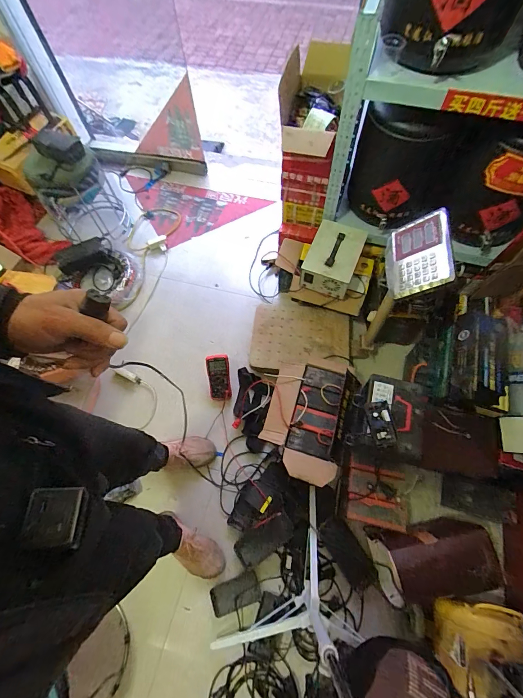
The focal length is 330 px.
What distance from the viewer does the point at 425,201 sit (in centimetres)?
116.7

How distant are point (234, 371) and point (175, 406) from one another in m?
0.29

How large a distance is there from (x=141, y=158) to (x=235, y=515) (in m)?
1.93

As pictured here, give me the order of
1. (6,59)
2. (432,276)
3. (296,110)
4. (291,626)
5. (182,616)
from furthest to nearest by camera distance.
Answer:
(6,59)
(296,110)
(182,616)
(291,626)
(432,276)

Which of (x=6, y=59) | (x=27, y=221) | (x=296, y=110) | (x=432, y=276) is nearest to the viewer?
(x=432, y=276)

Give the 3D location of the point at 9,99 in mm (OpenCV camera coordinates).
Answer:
(-1076, -1067, 1402)

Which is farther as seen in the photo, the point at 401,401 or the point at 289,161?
the point at 289,161

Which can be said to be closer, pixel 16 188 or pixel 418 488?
pixel 418 488

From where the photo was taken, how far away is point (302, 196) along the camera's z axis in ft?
4.45

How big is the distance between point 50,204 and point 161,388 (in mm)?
958

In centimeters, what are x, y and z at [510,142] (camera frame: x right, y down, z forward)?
(70.3, -58.1, 92.4)

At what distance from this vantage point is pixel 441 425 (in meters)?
1.09

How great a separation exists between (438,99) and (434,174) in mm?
251

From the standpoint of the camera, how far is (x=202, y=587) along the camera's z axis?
107.9cm

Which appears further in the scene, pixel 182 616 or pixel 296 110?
pixel 296 110

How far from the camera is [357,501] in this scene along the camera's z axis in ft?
3.41

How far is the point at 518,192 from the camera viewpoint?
1.02 metres

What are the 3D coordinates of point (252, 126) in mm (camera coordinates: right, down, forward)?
(-64, -1641, 2424)

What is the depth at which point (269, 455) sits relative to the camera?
123.3cm

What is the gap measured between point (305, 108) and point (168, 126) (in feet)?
2.83

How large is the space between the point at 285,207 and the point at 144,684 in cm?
176.2

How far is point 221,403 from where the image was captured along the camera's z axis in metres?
1.36

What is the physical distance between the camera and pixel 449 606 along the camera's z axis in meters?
0.89
